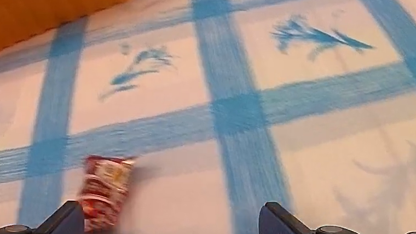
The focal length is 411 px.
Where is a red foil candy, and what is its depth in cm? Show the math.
Position in the image: (107, 191)
Edge pixels: (94, 232), (110, 157)
Span in pixels = √((110 − 94)² + (232 − 157)²) = 77 px
Physical span ≈ 3.8 cm
Distance from the camera = focal length × physical span / span in pixels = 411 × 3.8 / 77 = 20.3 cm
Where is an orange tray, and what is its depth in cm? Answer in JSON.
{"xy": [8, 18], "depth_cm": 30.7}
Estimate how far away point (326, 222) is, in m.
0.167
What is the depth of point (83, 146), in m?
0.237
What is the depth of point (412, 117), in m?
0.190
